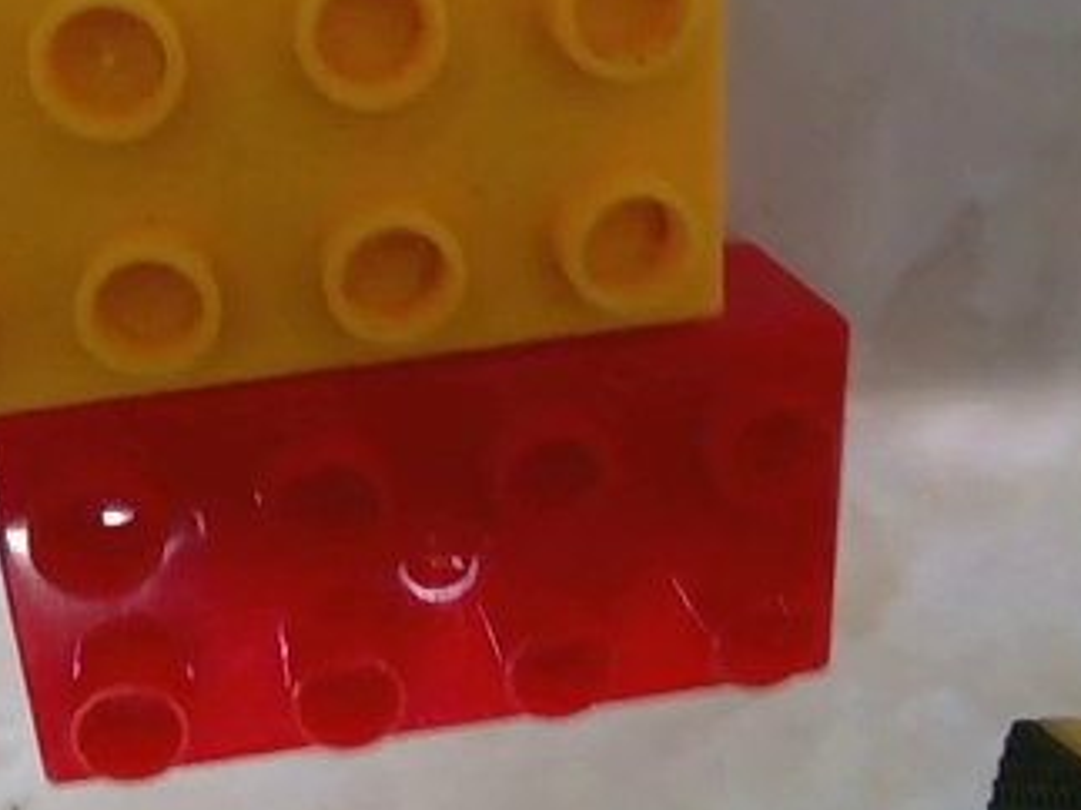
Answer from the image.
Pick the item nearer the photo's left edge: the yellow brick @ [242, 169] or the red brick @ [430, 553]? The yellow brick
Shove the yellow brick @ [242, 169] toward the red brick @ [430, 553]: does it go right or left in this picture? Right
